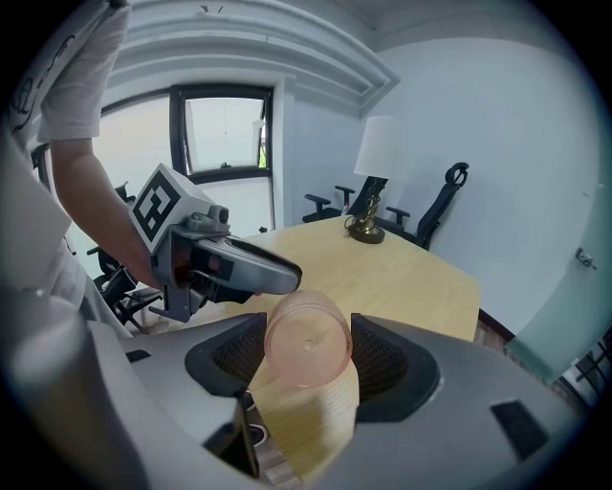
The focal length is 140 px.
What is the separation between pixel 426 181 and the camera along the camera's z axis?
3.350 ft

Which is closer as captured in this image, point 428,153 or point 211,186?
point 428,153

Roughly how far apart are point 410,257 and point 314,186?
1312 millimetres

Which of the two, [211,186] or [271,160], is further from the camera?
[271,160]

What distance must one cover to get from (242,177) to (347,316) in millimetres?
1530

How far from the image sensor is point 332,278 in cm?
31.1

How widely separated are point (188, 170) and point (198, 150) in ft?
0.739

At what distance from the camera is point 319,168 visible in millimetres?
1440

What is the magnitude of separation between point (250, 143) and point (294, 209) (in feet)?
2.966

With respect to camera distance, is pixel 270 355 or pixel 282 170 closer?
pixel 270 355

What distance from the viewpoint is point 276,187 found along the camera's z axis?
141.5 cm

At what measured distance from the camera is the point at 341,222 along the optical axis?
60.0cm

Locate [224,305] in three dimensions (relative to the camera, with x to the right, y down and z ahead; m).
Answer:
(-0.155, 0.120, 0.239)

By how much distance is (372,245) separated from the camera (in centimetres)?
44.3

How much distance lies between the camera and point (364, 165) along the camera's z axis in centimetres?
35.8

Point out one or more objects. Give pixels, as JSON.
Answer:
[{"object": "pink cup", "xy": [303, 325]}]

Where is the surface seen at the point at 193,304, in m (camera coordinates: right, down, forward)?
(-0.121, 0.067, 0.125)

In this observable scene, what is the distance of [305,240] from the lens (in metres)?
0.457
